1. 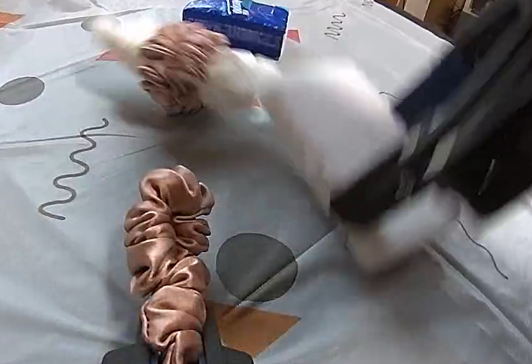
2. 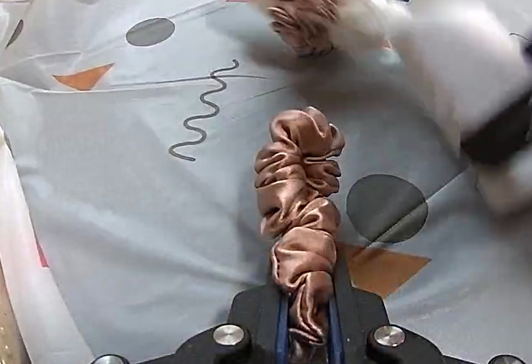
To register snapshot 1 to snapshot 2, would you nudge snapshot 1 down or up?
Up
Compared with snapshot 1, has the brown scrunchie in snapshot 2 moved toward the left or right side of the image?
Right
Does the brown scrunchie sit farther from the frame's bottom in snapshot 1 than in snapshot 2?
No
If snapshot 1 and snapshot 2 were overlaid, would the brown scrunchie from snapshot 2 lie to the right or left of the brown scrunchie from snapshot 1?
Right
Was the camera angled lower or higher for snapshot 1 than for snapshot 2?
Higher
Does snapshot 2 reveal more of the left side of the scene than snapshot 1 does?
Yes
